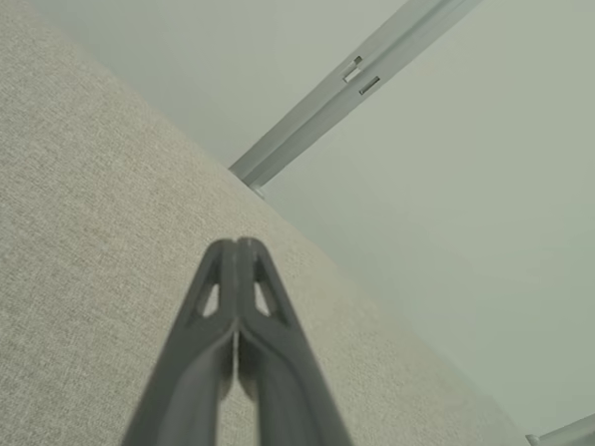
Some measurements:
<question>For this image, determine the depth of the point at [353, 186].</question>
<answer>The camera sees the point at [353, 186] at a depth of 849mm.</answer>
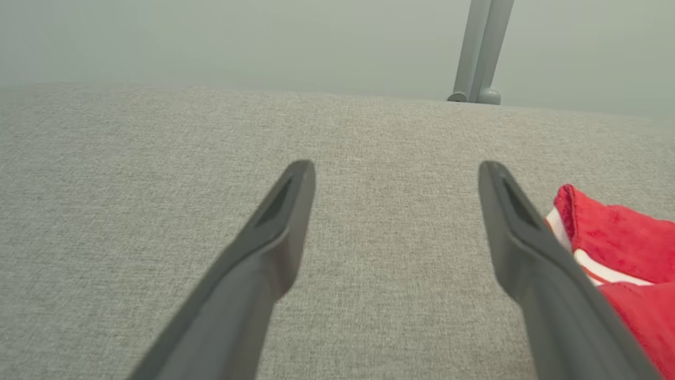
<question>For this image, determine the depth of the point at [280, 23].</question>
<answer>The camera sees the point at [280, 23] at a depth of 623mm.</answer>
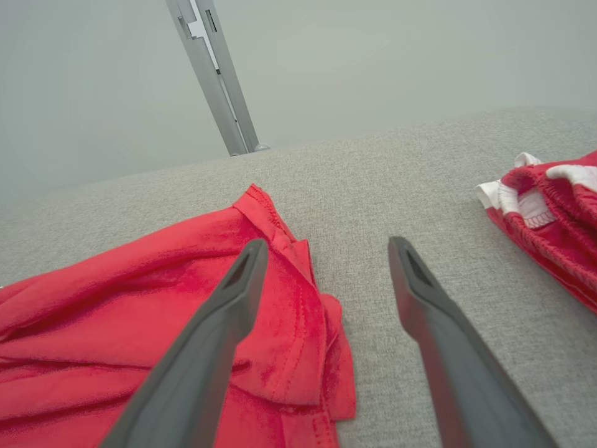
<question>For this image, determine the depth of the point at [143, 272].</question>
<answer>The camera sees the point at [143, 272] at a depth of 178mm.</answer>
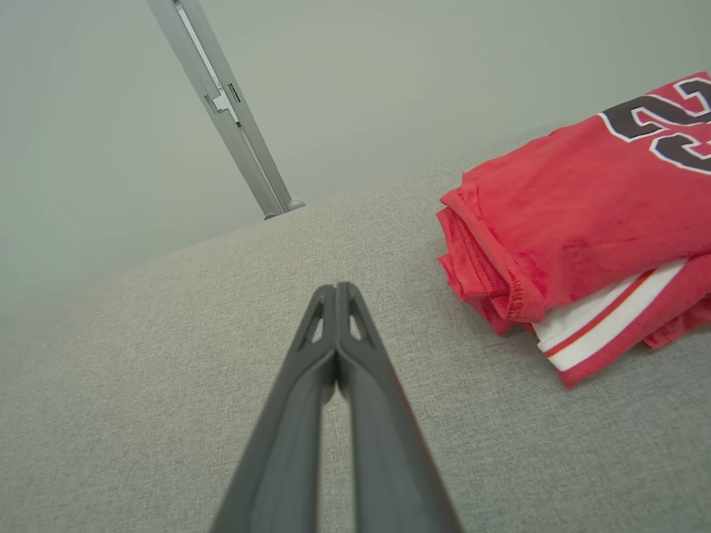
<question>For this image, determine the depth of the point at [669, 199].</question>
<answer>The camera sees the point at [669, 199] at a depth of 197mm.</answer>
